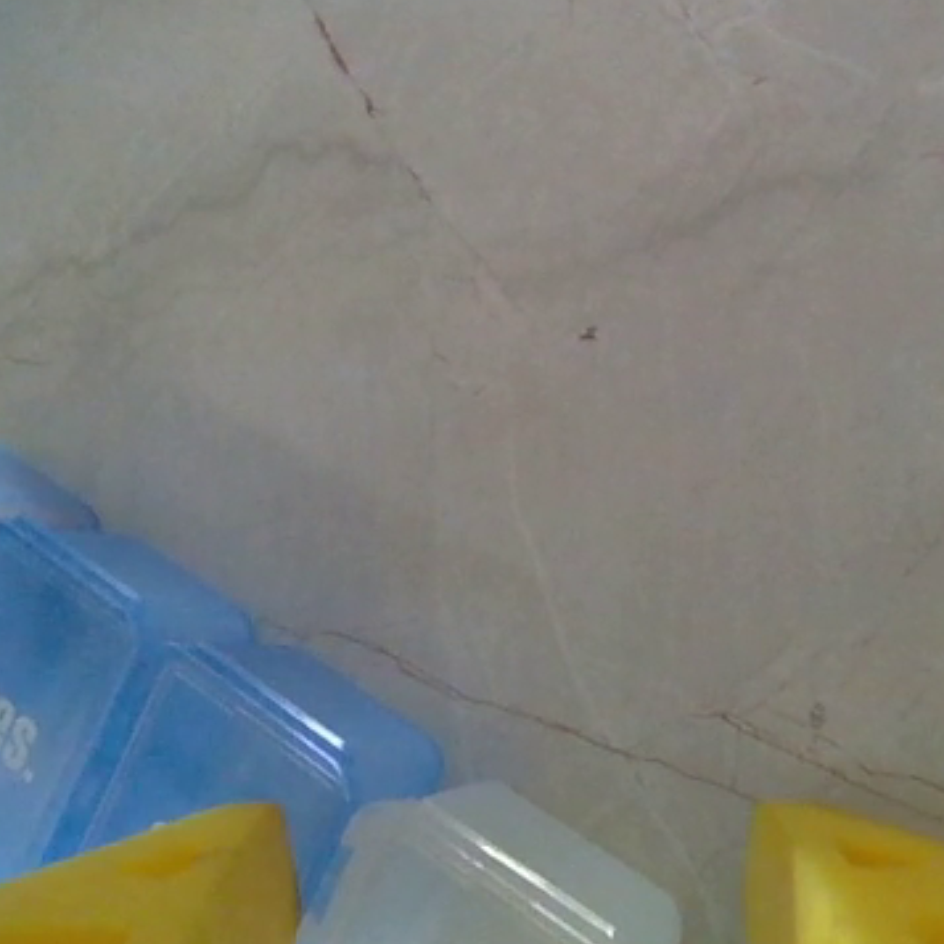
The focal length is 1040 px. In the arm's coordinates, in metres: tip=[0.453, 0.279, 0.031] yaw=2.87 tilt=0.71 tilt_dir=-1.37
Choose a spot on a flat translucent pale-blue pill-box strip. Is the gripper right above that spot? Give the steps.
Flat translucent pale-blue pill-box strip: at (62, 678)
Spot straight below the gripper: (512, 860)
Error right in the picture ≈ -0.048 m
Error up in the picture ≈ 0.016 m
Picture right, in the arm's axes = (cos(yaw), sin(yaw)) = (cos(2.87), sin(2.87)) = (-0.963, 0.268)
Picture up, in the arm's axes = (-sin(yaw), cos(yaw)) = (-0.268, -0.963)
Move = error right × picture right + error up × picture up = -0.048 × (-0.963, 0.268) + 0.016 × (-0.268, -0.963) = (0.042, -0.028) m
New position = tip + move = (0.453, 0.279) + (0.042, -0.028) = (0.495, 0.251) m
Distance to move = √(0.042² + (-0.028)²) = 0.050 m
Lined up (within 0.02 m)? 0.050 ≥ 0.02, so no
